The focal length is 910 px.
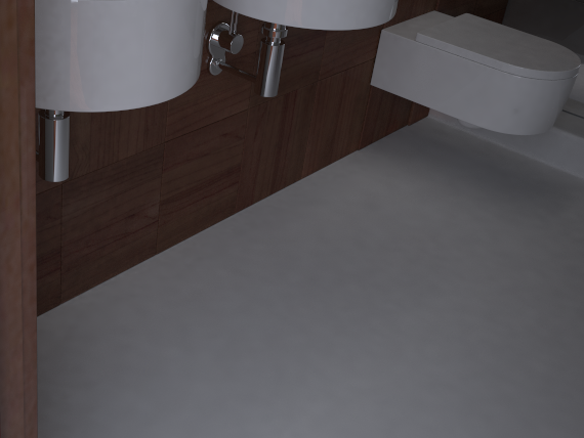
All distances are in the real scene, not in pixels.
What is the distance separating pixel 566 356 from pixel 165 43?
51.9 inches

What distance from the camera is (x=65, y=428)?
1.72 metres

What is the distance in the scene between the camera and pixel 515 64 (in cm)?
258

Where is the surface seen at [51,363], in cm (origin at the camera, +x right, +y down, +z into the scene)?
(-51, 31, 188)

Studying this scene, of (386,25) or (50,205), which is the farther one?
(386,25)

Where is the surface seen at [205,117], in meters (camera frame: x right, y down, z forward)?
(-0.21, -0.25, 2.22)

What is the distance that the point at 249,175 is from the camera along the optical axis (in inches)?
98.4

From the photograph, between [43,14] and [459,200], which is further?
[459,200]

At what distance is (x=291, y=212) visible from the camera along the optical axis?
2576 mm

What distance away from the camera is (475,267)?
2466 mm

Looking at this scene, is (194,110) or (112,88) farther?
(194,110)

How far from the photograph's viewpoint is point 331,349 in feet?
6.77

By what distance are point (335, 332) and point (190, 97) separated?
0.65 metres

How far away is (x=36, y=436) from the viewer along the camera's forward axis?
1041 millimetres

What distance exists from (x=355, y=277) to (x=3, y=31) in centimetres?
165

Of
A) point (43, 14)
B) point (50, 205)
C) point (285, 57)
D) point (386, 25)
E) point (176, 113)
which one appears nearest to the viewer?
point (43, 14)

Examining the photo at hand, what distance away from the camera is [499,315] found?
89.9 inches

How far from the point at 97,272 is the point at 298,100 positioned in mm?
787

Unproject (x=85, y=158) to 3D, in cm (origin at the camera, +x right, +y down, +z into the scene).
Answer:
(-44, -13, 192)

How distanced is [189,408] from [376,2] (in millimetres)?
892

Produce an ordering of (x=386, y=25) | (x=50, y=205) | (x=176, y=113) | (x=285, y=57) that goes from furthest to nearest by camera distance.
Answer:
1. (x=386, y=25)
2. (x=285, y=57)
3. (x=176, y=113)
4. (x=50, y=205)

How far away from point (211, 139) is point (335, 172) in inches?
25.5

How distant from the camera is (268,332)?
2085mm
